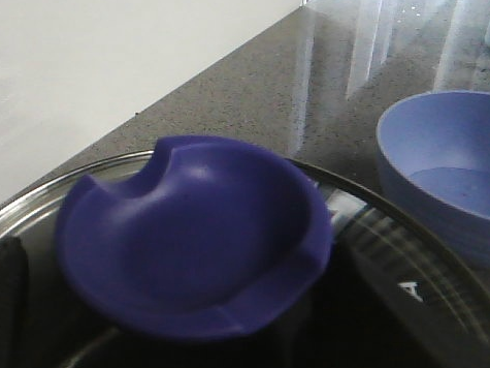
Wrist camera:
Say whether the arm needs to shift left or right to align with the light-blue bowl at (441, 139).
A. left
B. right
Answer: B.
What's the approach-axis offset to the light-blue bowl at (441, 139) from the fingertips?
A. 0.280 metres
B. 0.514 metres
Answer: A.
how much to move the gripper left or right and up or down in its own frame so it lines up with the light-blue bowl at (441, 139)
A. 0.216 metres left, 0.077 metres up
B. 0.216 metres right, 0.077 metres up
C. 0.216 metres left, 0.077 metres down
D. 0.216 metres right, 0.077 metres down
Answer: D.
